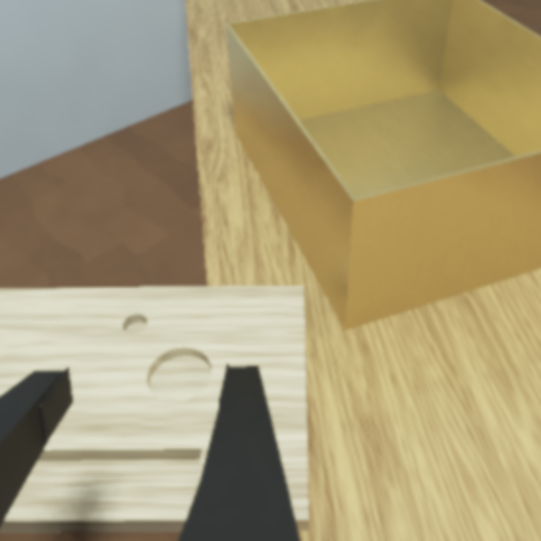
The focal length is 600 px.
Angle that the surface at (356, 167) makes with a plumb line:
90°
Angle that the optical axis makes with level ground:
46°
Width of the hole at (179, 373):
26 millimetres
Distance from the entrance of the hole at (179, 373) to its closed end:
6 millimetres
